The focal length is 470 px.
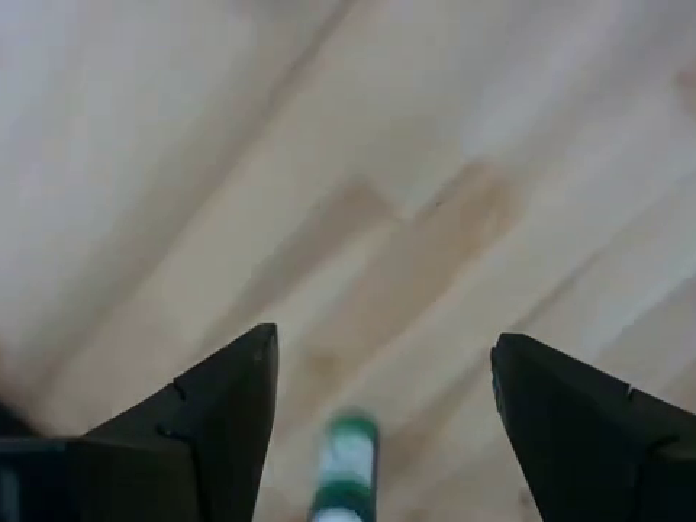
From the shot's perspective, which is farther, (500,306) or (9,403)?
(9,403)

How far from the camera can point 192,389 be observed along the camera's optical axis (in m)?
0.071

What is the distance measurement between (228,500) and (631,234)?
25.7cm

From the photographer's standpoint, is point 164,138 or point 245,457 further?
point 164,138

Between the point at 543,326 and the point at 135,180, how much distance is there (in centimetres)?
25.1

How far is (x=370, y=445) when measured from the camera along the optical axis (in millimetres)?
278

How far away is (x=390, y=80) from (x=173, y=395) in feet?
0.705

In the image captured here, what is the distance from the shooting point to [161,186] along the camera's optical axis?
27.0 cm

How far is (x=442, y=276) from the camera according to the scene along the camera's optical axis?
0.270 metres

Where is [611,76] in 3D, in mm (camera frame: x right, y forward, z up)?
(133, 236, 93)

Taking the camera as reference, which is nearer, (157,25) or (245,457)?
(245,457)

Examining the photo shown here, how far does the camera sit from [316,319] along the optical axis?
284 mm

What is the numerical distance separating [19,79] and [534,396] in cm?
30.6

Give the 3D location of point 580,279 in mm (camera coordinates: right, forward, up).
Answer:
(131, 264, -10)

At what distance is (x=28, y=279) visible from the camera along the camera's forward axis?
0.292 meters

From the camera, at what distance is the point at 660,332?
26.8 cm

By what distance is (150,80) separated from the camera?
10.05 inches

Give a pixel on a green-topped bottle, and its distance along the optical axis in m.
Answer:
(347, 464), 0.254 m
